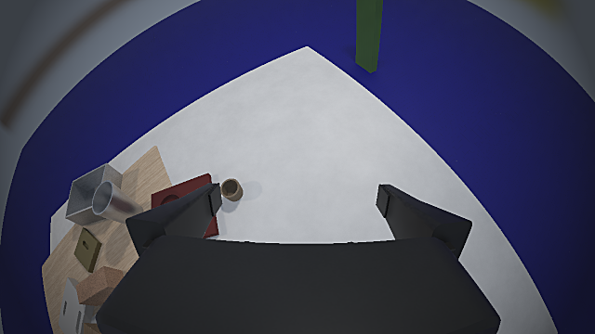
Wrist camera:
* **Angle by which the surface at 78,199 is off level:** 90°
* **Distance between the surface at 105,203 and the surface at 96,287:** 6.3 inches
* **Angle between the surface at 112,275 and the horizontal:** 90°
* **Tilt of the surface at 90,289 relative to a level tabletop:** 1°
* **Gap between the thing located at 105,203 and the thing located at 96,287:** 3.4 inches
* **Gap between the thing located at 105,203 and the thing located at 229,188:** 7.2 inches
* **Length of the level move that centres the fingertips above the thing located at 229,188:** 6.1 inches
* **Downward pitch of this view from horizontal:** 59°
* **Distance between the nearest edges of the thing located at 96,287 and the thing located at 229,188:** 10.5 inches
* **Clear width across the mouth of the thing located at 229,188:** 1.1 inches
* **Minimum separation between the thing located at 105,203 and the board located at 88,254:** 4.0 inches
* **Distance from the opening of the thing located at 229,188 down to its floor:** 0.8 inches
